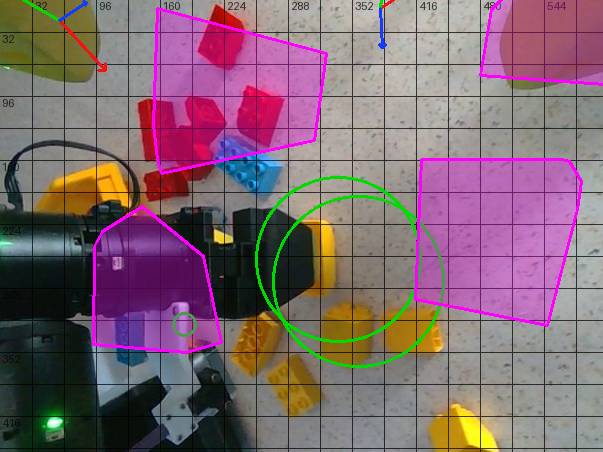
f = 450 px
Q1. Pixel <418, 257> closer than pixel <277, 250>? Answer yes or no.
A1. No.

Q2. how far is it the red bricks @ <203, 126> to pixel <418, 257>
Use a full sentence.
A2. distance from the red bricks @ <203, 126> to pixel <418, 257> is roughly 23.6 centimetres

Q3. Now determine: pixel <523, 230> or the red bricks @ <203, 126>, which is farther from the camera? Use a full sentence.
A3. Ranking pixel <523, 230> and the red bricks @ <203, 126> by depth, the farther comes out as the red bricks @ <203, 126>.

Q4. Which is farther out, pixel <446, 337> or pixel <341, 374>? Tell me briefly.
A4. For pixel <446, 337> versus pixel <341, 374>, the deeper object is pixel <341, 374>.

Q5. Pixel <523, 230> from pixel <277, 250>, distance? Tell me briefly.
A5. The straight-line distance between pixel <523, 230> and pixel <277, 250> is 16.7 centimetres.

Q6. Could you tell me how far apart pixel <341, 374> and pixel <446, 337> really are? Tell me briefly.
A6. The straight-line distance between pixel <341, 374> and pixel <446, 337> is 10.5 centimetres.

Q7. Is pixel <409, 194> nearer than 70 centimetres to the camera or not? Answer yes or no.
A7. Yes.

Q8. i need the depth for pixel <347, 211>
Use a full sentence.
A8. From the viewpoint of this photo, pixel <347, 211> is 37.5 centimetres away.

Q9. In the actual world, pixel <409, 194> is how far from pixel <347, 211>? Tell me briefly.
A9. Going straight from pixel <409, 194> to pixel <347, 211> covers 5.7 centimetres.

